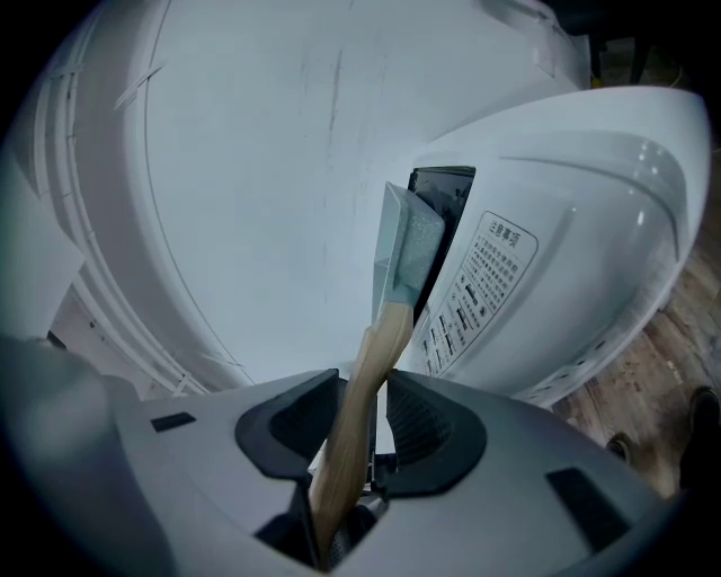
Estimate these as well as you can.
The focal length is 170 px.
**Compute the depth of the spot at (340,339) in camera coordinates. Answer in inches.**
Somewhere near 42.3 in.

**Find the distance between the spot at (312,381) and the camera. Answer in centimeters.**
It's about 8.5 cm away.

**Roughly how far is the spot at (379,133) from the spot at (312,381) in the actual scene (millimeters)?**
Approximately 623 mm.

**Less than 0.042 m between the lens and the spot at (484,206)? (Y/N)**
N.

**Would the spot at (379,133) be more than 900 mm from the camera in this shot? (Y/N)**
N.

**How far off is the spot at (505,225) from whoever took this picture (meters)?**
Around 0.057 m.

